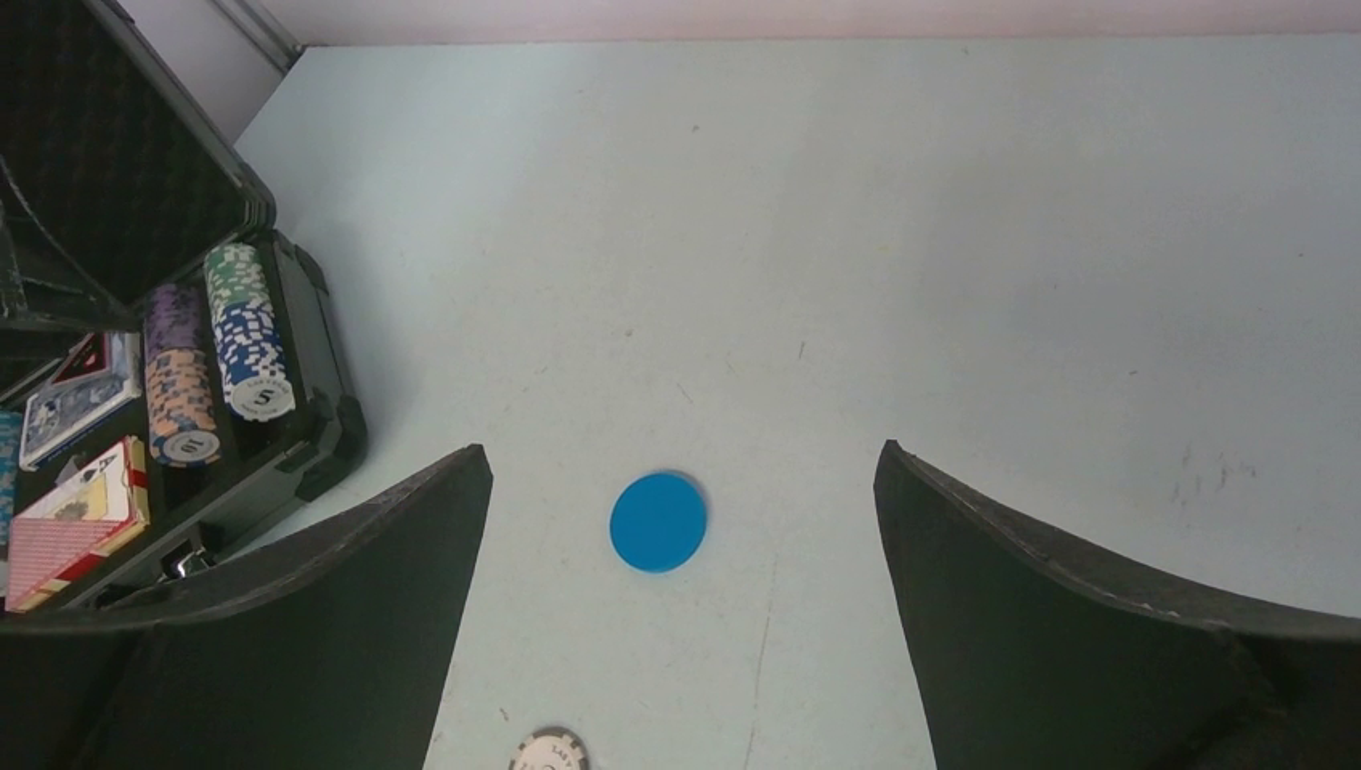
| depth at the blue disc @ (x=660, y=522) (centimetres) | 34.8 |
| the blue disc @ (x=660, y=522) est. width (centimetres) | 5.3 |
